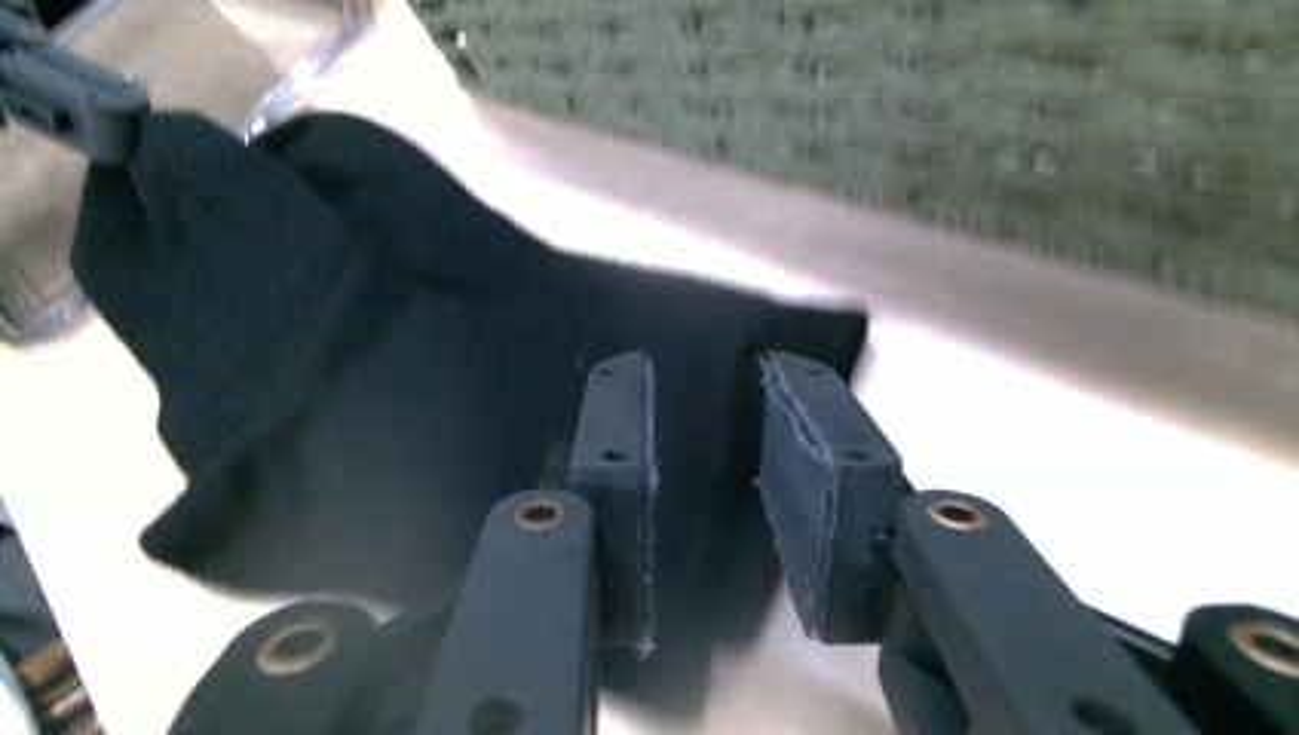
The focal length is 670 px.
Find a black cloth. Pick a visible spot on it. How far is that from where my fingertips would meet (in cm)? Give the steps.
Where the fingertips would meet: at (701, 403), depth: about 11.2 cm
Black cloth: at (366, 338), depth: about 18.1 cm
Forward = object depth - fingertip depth = 18.1 - 11.2 = 6.9 cm
Right of the fingertips: about -8.6 cm
Down from the fingertips: about -1.4 cm
Straight-line distance = sqrt(forward^2 + right^2 + down^2) = sqrt(6.9^2 + (-8.6)^2 + (-1.4)^2) = 11.1 cm
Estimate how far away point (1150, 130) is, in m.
0.104
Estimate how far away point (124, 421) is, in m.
0.217
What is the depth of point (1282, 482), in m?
0.106
